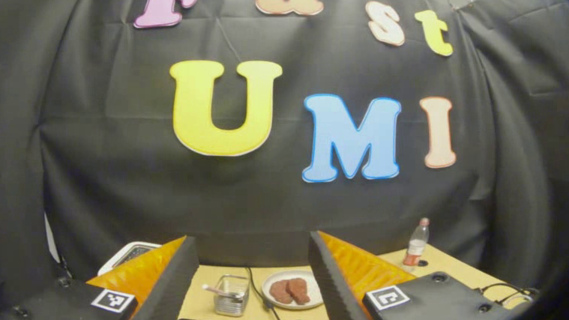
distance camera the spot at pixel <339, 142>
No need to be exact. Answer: 82cm.
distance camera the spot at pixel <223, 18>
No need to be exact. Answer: 71cm.
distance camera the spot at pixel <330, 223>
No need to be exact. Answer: 84cm.
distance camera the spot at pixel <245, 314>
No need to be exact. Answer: 54cm.
